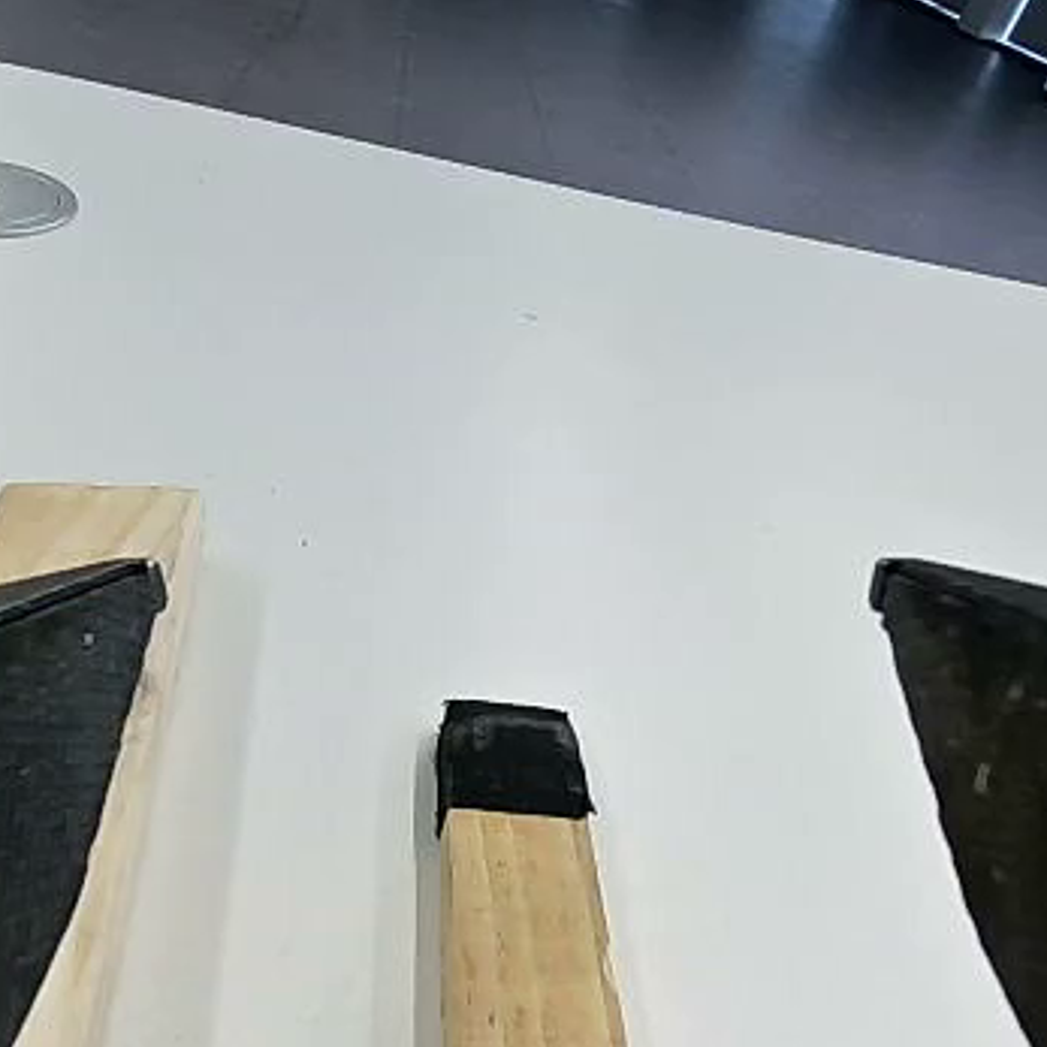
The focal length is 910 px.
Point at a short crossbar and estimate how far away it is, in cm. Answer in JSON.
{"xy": [538, 985], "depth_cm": 13.1}
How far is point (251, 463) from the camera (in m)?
0.23
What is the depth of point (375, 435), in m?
0.26
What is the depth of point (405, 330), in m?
0.30
